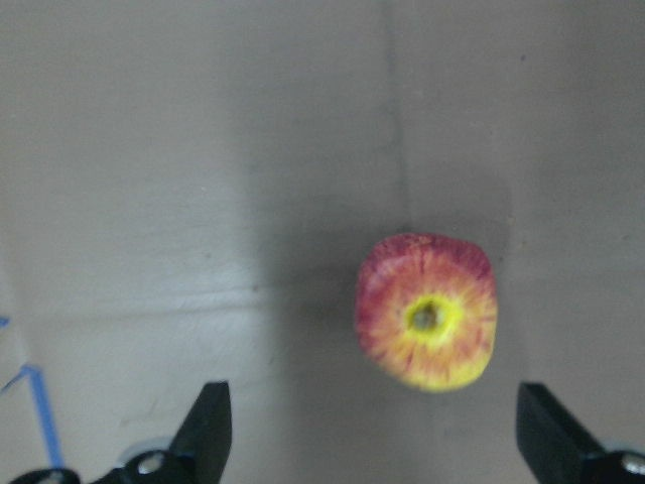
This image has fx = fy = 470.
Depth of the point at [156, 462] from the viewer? 10 centimeters
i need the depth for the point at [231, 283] 23 centimeters
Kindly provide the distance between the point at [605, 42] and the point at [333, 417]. 21 centimeters
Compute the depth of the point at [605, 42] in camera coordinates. 19 centimeters
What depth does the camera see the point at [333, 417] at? 24 centimeters
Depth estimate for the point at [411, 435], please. 24 centimeters
